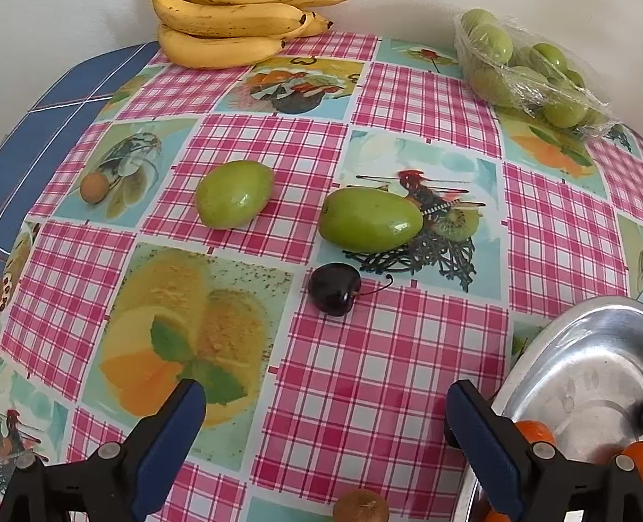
foreground pick, point 63,327 vs point 264,122 ... Point 63,327.
foreground pick, point 366,141 vs point 443,329 ... Point 443,329.
foreground pick, point 367,439 vs point 369,127 ... Point 367,439.
distance camera to point 56,225 ... 21.5 cm.
